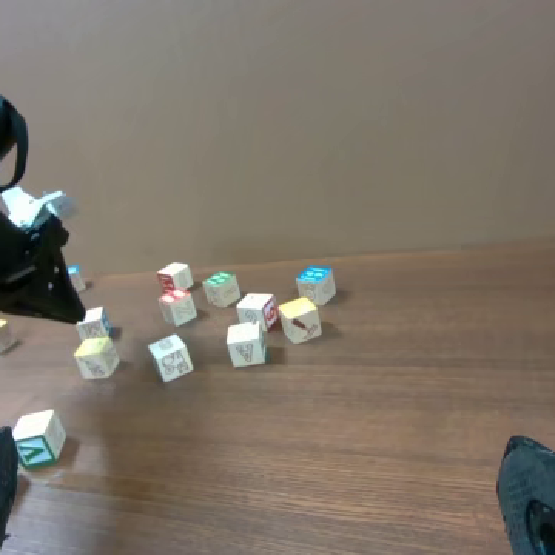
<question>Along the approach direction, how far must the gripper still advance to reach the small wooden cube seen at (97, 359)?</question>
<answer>338 mm</answer>
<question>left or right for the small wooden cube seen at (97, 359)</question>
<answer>Left</answer>
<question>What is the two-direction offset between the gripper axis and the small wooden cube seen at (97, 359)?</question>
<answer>160 mm left, then 207 mm down</answer>
